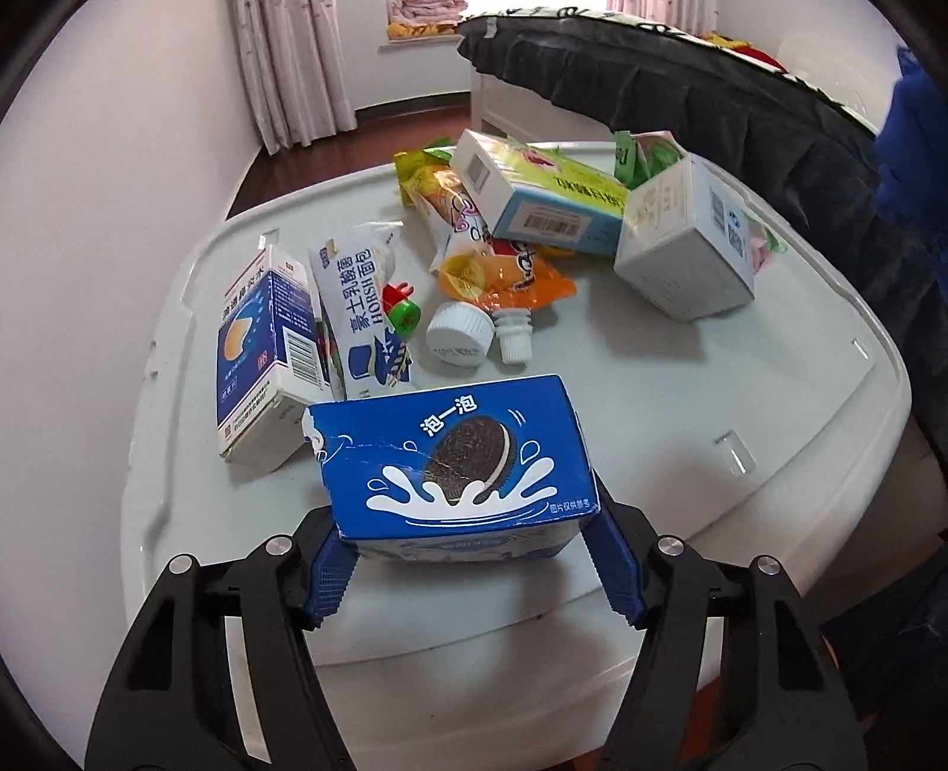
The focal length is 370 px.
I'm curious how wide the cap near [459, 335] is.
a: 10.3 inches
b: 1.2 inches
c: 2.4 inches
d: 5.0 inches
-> b: 1.2 inches
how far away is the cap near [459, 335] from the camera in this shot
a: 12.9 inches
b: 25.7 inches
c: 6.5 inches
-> c: 6.5 inches
